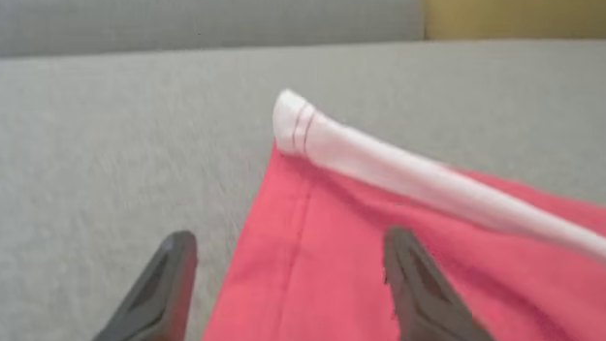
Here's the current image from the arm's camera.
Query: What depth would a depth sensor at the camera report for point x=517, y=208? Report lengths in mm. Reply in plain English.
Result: Point x=517, y=208 lies at roughly 186 mm from the camera.
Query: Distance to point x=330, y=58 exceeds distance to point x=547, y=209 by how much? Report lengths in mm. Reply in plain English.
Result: Point x=330, y=58 is farther from the camera than point x=547, y=209 by 105 mm.
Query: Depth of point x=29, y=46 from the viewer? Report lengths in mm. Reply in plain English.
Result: Measured from the camera, point x=29, y=46 is 372 mm away.
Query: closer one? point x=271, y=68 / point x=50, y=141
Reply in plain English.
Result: Of point x=271, y=68 and point x=50, y=141, the camera is closer to point x=50, y=141.
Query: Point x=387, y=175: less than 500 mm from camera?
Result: Yes.
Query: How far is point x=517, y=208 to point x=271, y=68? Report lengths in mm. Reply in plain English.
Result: The direct distance between point x=517, y=208 and point x=271, y=68 works out to 161 mm.
